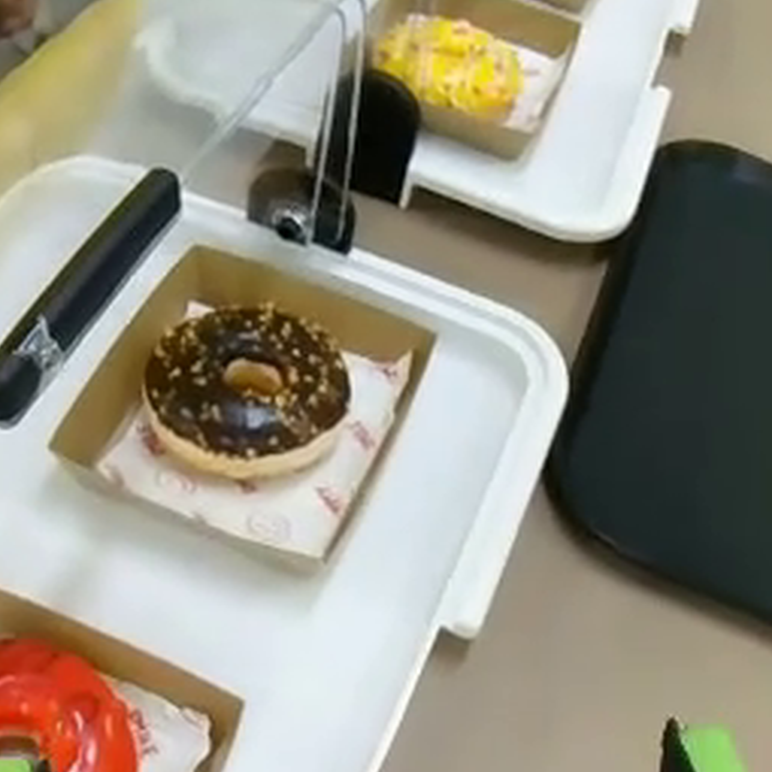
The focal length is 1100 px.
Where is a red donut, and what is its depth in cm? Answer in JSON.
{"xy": [28, 691], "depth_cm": 38.4}
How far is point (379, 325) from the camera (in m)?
0.528
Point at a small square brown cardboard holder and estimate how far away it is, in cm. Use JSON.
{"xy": [210, 277], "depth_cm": 54.2}
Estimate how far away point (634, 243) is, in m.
0.611
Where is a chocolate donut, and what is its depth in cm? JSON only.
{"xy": [246, 389], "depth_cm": 49.2}
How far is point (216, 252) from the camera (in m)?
0.538
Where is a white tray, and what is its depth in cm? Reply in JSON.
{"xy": [573, 186], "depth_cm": 63.2}
